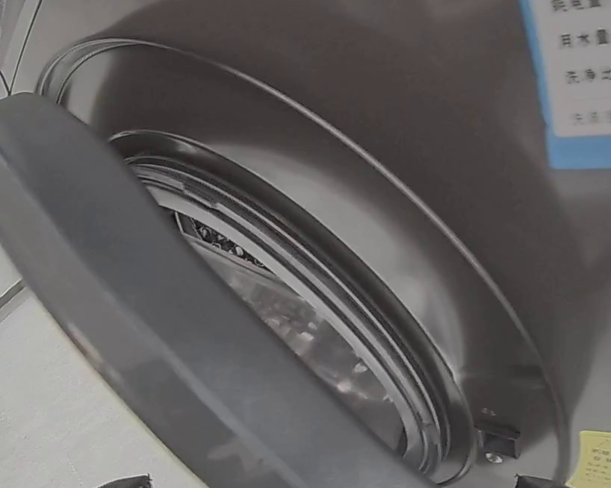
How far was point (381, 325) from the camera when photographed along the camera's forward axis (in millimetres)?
136

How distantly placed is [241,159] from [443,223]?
2.56 inches

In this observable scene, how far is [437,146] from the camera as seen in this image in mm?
75

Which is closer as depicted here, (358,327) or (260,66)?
(260,66)

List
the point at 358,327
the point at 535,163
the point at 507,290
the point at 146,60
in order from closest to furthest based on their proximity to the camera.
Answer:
the point at 535,163
the point at 507,290
the point at 146,60
the point at 358,327

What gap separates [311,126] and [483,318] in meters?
0.066

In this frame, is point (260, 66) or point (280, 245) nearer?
point (260, 66)

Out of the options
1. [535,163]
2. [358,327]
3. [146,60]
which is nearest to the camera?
[535,163]

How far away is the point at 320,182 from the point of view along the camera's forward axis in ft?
0.340

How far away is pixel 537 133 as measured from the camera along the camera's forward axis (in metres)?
0.061

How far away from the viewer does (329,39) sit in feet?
0.246

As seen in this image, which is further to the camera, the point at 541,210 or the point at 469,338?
the point at 469,338

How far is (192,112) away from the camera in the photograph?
120 millimetres

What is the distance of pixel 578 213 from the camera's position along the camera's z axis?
0.064m

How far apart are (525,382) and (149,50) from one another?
0.493 feet

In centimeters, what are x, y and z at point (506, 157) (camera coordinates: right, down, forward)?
(3.7, -1.7, 6.7)

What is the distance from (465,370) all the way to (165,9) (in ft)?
0.449

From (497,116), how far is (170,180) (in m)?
0.133

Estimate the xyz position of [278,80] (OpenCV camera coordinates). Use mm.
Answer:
(-6, -39, 89)

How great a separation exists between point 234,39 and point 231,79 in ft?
0.039

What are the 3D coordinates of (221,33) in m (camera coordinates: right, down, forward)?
(-0.021, -0.052, 0.090)

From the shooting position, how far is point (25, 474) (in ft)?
3.134

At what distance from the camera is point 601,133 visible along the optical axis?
5.4 cm
